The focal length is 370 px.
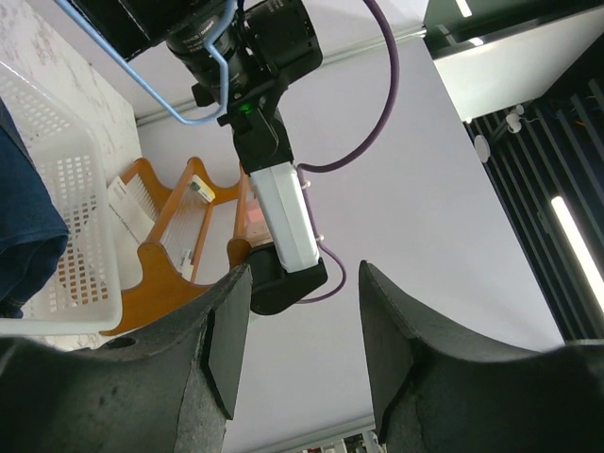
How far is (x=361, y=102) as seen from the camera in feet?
3.693

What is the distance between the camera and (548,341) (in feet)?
3.034

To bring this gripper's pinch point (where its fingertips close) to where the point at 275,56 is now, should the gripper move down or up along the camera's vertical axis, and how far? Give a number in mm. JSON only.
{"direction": "up", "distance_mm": 177}

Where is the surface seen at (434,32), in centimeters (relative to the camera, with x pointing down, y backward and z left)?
(-88.5, -165.9, -57.5)

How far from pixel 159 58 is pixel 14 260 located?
0.811 meters

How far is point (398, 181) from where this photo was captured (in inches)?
41.58

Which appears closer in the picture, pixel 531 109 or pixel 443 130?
pixel 443 130

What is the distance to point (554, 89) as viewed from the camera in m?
2.237

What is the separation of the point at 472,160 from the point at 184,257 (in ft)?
2.701

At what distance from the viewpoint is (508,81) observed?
6.509 ft

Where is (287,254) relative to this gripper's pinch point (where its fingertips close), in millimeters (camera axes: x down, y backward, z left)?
(17, -356, 26)

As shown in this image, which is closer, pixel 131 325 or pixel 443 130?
pixel 131 325

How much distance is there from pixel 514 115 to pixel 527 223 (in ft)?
2.975

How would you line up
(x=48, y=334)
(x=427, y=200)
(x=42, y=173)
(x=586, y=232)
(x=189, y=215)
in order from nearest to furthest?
(x=48, y=334) < (x=42, y=173) < (x=189, y=215) < (x=427, y=200) < (x=586, y=232)

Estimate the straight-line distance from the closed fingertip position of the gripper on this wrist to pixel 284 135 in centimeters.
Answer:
26.6

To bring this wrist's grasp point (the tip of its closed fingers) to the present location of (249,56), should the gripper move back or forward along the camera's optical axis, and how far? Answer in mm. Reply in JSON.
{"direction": "forward", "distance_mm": 200}

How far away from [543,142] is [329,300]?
86.55 inches

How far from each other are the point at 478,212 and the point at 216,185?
2.462ft

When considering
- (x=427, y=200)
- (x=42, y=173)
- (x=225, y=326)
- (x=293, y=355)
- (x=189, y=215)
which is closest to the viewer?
(x=225, y=326)

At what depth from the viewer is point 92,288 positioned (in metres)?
0.552

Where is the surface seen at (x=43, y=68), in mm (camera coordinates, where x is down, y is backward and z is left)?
(-316, -724, 522)

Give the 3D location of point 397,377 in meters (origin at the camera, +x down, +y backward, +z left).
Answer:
(0.035, -0.087, -0.021)

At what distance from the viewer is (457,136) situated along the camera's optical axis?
3.522 feet

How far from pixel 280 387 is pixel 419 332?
95.6 centimetres

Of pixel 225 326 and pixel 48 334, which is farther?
pixel 48 334

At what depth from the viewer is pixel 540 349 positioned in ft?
3.024

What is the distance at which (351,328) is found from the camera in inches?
38.18
